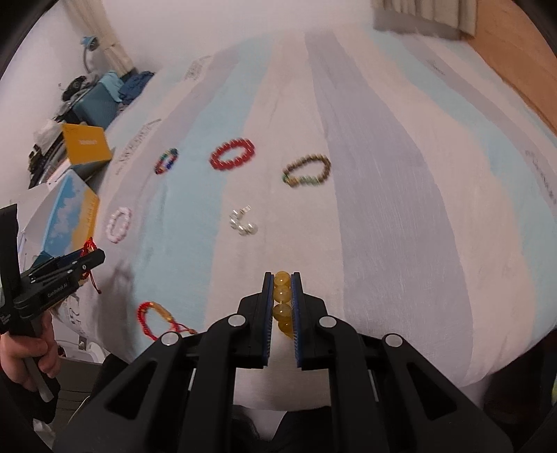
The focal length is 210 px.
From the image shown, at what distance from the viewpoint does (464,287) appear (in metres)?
0.17

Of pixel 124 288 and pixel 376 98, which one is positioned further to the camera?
pixel 376 98

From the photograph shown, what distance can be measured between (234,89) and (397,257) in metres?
0.61

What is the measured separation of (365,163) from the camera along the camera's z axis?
275 mm

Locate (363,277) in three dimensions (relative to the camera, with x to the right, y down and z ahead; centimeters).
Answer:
(8.0, 5.1, 20.4)

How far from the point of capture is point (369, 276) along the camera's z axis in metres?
0.20

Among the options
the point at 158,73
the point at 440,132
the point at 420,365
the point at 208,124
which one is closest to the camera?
the point at 420,365

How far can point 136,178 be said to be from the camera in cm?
37.2

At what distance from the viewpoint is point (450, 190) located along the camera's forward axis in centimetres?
22.9

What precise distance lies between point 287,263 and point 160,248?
7.25 inches

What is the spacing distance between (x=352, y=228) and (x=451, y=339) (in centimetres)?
17.2

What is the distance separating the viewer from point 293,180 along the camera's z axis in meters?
0.28

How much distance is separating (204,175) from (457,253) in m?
0.38

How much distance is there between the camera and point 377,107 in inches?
13.82

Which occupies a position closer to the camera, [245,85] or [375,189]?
[375,189]

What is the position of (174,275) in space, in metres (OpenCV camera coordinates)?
(-0.140, 0.061, 0.243)

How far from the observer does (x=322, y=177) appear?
271 mm
